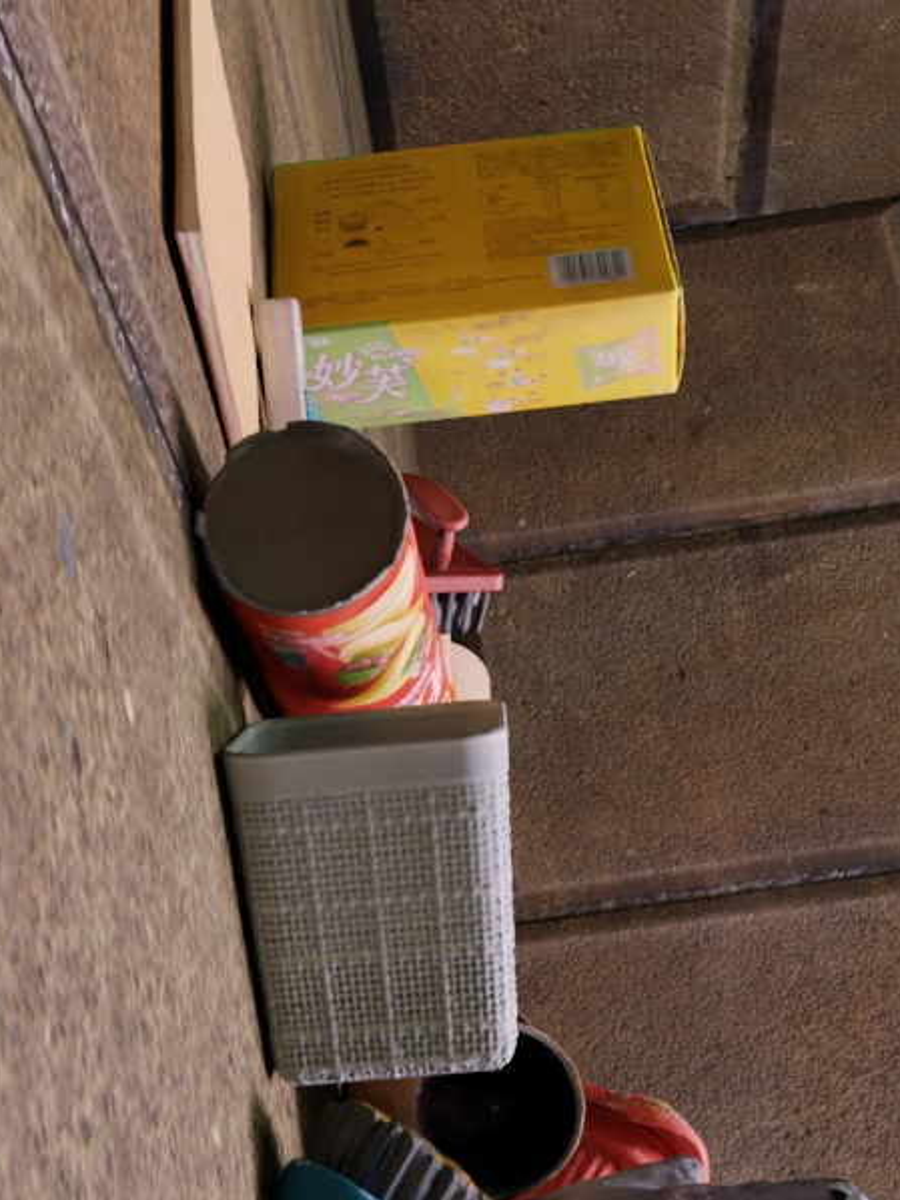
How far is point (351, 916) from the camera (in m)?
0.564
